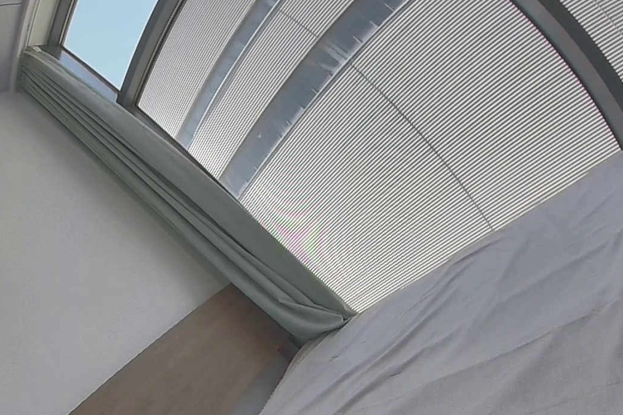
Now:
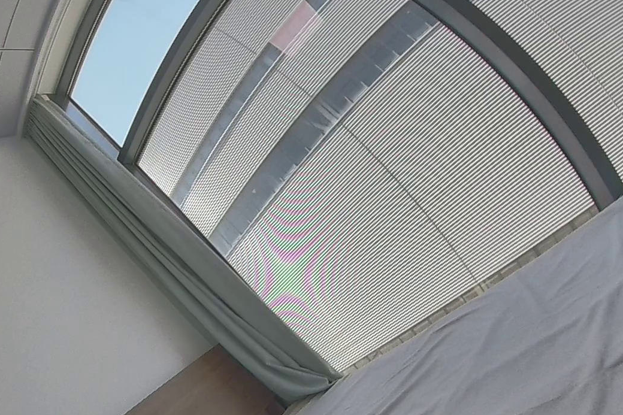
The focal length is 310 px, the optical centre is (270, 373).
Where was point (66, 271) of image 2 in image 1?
[70, 218]
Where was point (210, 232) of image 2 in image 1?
[219, 173]
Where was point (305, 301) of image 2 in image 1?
[318, 236]
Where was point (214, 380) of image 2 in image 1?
[227, 319]
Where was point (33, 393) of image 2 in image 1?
[44, 340]
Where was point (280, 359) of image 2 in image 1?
[293, 296]
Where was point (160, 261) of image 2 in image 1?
[166, 201]
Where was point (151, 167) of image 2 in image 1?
[152, 109]
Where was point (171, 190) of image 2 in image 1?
[175, 133]
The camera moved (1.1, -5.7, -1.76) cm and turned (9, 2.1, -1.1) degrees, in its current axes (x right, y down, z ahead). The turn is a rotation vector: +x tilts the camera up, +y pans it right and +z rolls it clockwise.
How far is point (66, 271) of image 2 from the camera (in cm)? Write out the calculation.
In image 1: (70, 218)
Lens distortion: too large to triangulate
Estimated depth ~ 126.2 cm
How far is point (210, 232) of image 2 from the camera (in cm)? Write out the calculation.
In image 1: (219, 173)
Lens distortion: too large to triangulate
Estimated depth ~ 137.6 cm
